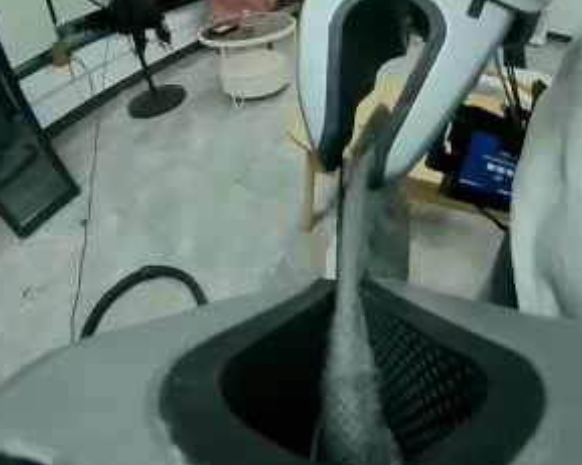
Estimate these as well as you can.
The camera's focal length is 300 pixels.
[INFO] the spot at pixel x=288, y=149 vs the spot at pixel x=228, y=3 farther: spot at pixel x=228, y=3
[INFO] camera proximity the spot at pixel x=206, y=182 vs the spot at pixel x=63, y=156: spot at pixel x=206, y=182
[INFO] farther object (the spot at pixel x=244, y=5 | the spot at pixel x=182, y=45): spot at pixel x=182, y=45
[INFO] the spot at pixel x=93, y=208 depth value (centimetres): 143
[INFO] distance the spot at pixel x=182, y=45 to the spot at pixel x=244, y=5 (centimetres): 73
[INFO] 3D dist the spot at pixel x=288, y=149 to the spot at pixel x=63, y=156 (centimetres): 146
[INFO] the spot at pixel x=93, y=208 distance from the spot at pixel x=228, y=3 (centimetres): 189
